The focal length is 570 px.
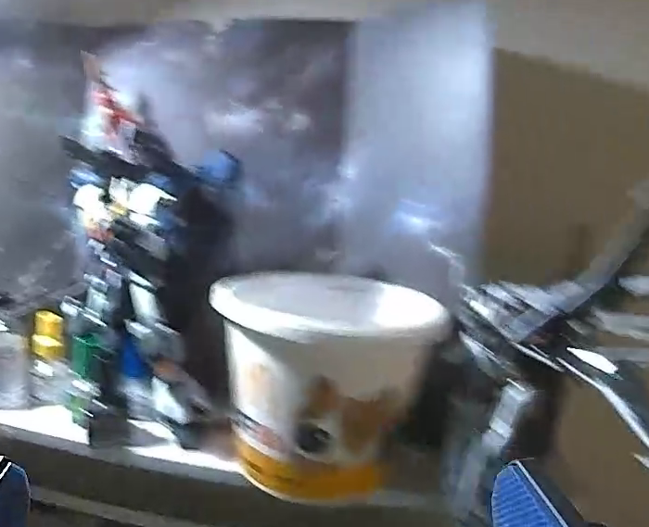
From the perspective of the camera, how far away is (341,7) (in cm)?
54.4

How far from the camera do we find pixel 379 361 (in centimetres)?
37.8

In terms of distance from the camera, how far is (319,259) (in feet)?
1.864

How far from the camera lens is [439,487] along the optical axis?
1.435 feet

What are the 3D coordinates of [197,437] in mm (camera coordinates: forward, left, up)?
(467, 107, -150)

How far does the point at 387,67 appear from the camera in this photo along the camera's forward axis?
51.1cm

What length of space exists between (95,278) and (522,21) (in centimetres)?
48.7

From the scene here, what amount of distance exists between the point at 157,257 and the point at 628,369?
0.341m

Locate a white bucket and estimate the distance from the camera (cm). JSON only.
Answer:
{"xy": [329, 382], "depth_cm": 37.5}

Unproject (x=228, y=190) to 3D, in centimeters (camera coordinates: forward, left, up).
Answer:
(46.6, 7.8, 6.1)

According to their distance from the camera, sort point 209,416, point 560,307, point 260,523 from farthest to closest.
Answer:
point 260,523, point 209,416, point 560,307

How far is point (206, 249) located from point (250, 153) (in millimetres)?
137

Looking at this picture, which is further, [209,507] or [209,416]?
[209,507]

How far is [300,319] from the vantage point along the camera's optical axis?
14.40 inches

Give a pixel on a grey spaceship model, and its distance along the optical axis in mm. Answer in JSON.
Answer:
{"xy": [589, 318], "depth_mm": 325}

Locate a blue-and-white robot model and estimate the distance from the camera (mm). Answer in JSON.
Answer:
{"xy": [144, 281], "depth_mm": 467}

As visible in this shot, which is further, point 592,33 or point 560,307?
point 592,33

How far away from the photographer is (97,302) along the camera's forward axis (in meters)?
0.480

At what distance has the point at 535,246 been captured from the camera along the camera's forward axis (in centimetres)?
55.8

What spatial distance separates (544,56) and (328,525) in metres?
0.523
